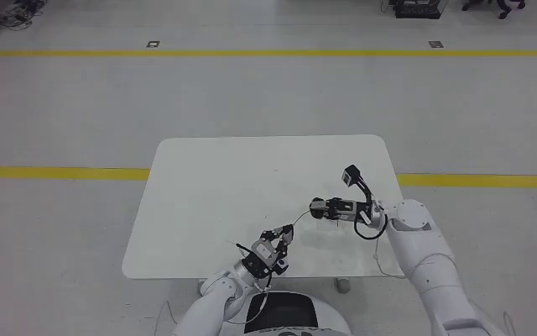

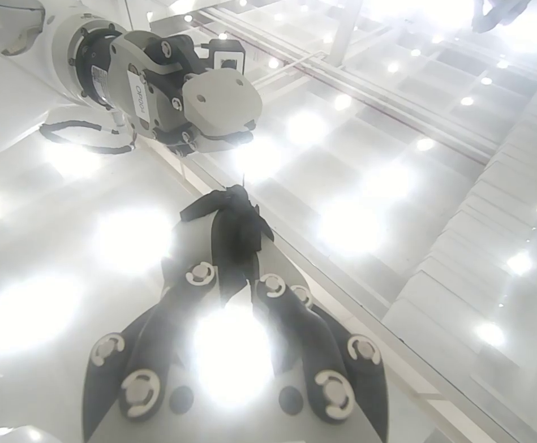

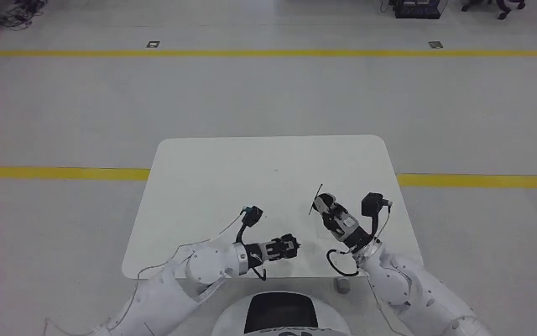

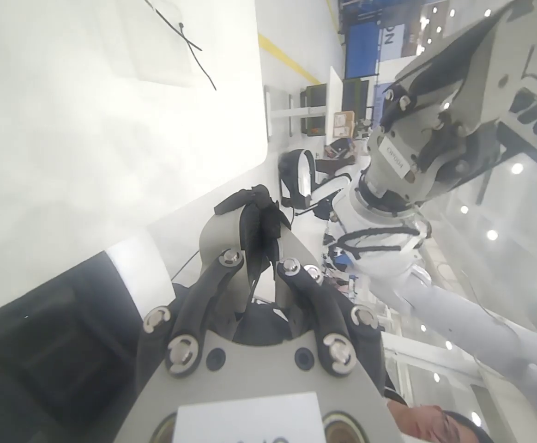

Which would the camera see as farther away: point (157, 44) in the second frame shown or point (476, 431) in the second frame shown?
Point (476, 431) in the second frame shown.
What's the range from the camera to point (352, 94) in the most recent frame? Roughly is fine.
Roughly 2.8 m.
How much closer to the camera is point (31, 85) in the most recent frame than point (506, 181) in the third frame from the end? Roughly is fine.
5.0 m.
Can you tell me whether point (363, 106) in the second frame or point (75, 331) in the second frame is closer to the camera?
Point (75, 331) in the second frame.
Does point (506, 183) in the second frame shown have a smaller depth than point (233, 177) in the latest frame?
No.
